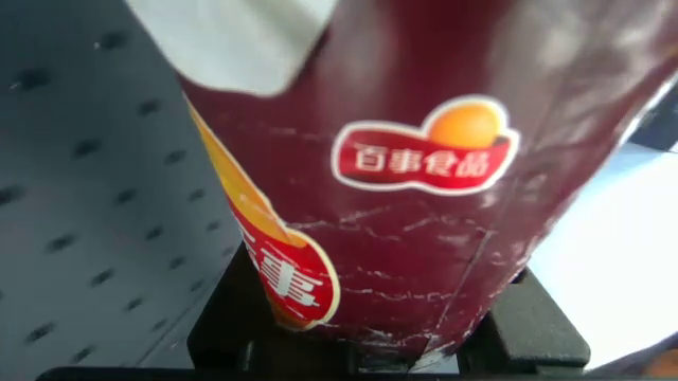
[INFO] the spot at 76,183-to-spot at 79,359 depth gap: 2.8 centimetres
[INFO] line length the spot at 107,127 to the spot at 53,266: 5.0 centimetres
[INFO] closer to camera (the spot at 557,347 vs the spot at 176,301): the spot at 557,347
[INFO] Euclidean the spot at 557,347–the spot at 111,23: 14.0 centimetres
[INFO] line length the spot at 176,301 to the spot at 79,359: 4.4 centimetres
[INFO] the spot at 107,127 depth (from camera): 11.2 centimetres
